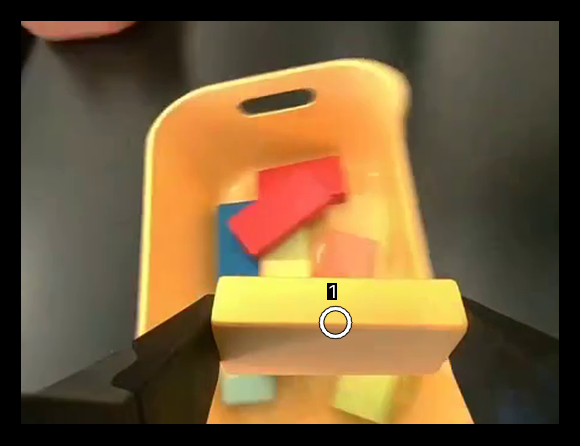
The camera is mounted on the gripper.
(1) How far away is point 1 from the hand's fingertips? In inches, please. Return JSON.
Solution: {"result_in": 0.7}
